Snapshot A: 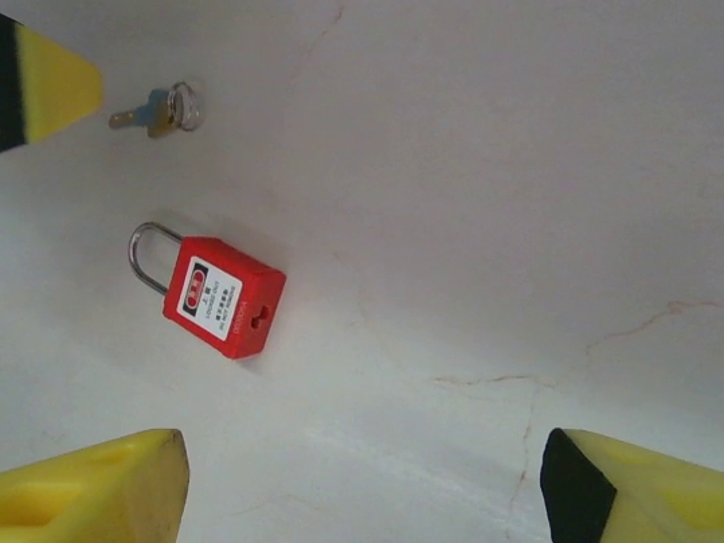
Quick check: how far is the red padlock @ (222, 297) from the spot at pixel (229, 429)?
Approximately 68 mm
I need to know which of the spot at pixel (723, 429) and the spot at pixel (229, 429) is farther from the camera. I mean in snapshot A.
The spot at pixel (229, 429)
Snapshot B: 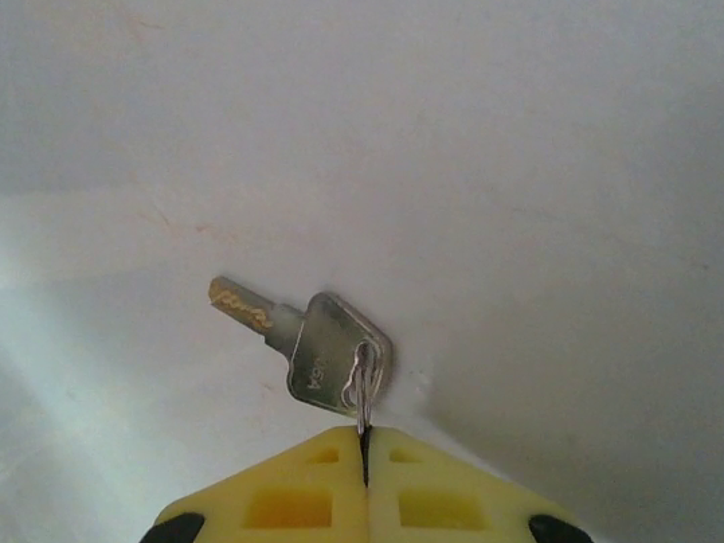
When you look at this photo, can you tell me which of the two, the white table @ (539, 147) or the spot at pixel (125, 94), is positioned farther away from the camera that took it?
The spot at pixel (125, 94)
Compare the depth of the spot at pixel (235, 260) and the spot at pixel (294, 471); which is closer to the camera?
The spot at pixel (294, 471)
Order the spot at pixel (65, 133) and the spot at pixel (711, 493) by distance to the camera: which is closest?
The spot at pixel (711, 493)
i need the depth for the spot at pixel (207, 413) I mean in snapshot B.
Approximately 142 mm
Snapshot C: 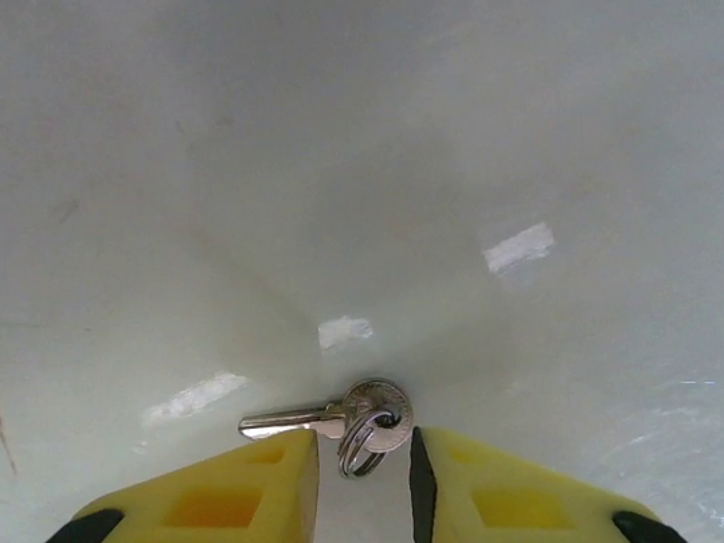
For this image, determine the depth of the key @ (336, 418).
Approximately 104 mm
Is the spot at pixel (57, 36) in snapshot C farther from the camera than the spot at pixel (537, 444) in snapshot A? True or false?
False
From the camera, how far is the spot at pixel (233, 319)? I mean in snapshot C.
Approximately 94 mm
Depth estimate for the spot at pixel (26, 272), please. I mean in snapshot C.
Approximately 88 mm
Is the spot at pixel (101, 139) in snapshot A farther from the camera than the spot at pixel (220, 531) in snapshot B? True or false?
True
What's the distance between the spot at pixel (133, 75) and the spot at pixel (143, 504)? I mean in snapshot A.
Approximately 249 mm
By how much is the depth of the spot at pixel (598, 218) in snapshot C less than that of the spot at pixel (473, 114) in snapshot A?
98 mm
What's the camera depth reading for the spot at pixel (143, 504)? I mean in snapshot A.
Approximately 78 mm
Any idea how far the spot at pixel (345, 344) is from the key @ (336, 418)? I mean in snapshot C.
Approximately 16 mm
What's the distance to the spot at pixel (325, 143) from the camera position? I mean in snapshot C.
Approximately 81 mm
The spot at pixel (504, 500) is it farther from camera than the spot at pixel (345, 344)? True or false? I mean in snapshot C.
False
